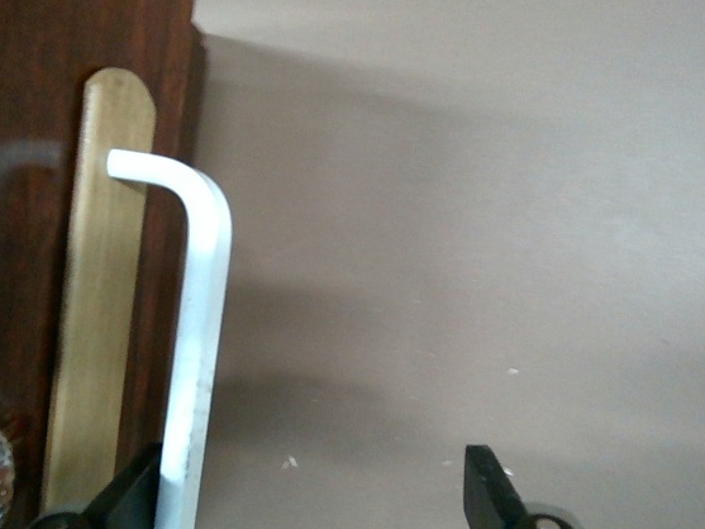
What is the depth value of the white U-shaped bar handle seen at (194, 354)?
12.6 centimeters
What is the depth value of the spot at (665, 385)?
24.9 centimeters
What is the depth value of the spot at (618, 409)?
25.2 centimeters
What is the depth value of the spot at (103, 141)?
13.6 centimeters
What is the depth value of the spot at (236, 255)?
28.4 centimeters
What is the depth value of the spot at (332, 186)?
27.4 centimeters
